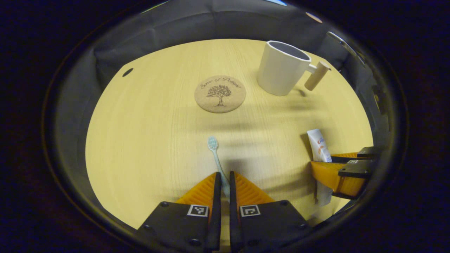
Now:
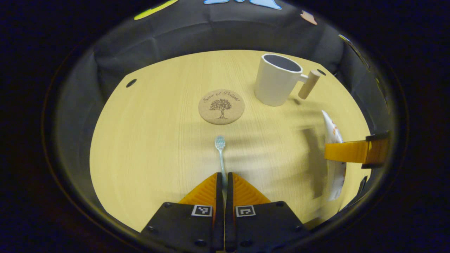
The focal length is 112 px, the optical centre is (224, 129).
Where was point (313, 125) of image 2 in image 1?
[319, 118]
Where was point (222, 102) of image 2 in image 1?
[221, 88]
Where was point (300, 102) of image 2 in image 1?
[305, 94]
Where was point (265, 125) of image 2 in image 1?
[267, 115]
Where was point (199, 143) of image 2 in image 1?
[194, 133]
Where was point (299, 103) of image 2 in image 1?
[305, 95]
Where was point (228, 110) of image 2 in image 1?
[228, 97]
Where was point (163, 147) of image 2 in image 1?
[156, 137]
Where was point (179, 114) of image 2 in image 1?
[174, 101]
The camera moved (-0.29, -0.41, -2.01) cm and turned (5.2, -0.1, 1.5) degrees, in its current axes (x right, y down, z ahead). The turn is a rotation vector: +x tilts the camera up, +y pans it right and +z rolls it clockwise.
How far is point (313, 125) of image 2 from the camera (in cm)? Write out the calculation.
Same point in image 1: (319, 118)
Lens distortion: too large to triangulate
Depth by eye ≈ 20.3 cm
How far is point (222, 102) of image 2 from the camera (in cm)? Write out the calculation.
Same point in image 1: (221, 88)
Lens distortion: too large to triangulate
Depth by eye ≈ 22.5 cm
